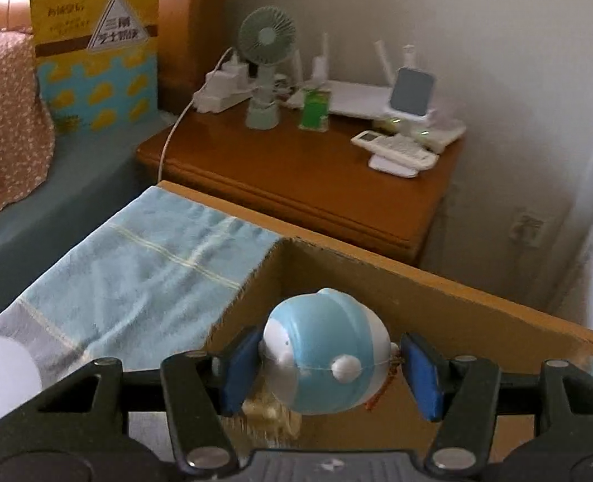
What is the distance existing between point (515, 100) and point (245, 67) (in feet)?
1.73

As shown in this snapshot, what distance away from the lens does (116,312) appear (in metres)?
0.32

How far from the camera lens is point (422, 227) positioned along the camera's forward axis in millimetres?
532

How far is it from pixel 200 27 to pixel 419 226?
56.8 centimetres

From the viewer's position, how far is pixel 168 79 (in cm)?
77.3

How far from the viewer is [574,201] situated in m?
0.73

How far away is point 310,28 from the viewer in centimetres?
80.4

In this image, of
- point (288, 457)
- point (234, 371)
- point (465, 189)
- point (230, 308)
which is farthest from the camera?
point (465, 189)

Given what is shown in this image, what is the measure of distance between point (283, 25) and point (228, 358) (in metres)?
0.64

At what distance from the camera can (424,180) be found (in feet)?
2.00

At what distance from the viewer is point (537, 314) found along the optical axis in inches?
13.05

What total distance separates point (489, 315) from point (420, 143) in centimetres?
46.9

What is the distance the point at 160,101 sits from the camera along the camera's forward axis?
808 millimetres

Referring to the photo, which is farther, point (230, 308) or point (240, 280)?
point (240, 280)

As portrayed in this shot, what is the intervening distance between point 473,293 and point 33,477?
0.36 metres

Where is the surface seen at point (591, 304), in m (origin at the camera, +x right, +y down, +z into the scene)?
(0.533, 0.116, 0.615)

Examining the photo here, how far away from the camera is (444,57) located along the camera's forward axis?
717mm

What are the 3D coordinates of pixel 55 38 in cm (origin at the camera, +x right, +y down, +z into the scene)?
(-44.5, -36.2, 59.8)

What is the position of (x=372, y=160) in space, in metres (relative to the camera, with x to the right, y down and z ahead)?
(0.116, -0.125, 0.629)

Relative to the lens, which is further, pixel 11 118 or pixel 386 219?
pixel 11 118

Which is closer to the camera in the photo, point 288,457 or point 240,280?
point 288,457

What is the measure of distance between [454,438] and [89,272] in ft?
1.21

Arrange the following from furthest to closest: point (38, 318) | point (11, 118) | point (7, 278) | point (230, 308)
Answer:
1. point (11, 118)
2. point (7, 278)
3. point (38, 318)
4. point (230, 308)
